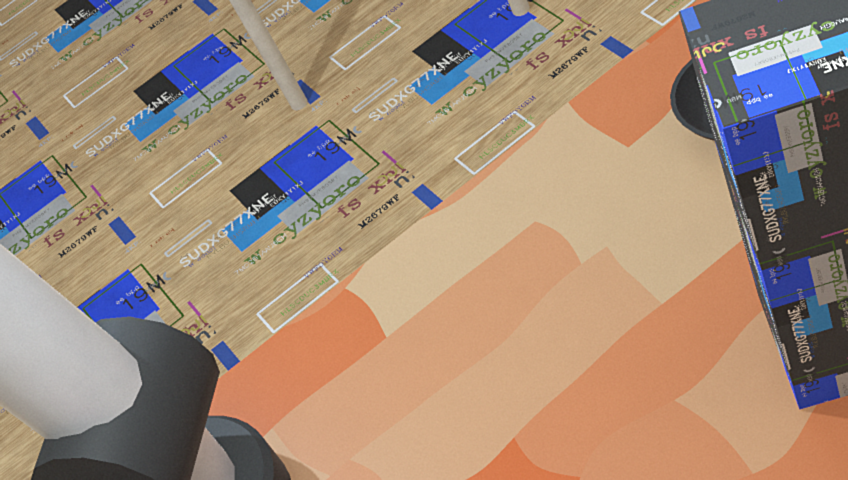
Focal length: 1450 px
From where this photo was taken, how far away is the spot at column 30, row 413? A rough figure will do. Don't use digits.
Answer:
sixty-seven centimetres
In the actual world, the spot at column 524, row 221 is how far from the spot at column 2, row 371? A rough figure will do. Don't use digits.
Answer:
thirty-three centimetres
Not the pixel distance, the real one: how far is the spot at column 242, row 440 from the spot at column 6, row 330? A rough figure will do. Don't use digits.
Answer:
eighteen centimetres
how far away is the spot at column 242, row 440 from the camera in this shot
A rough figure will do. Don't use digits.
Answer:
seventy-eight centimetres
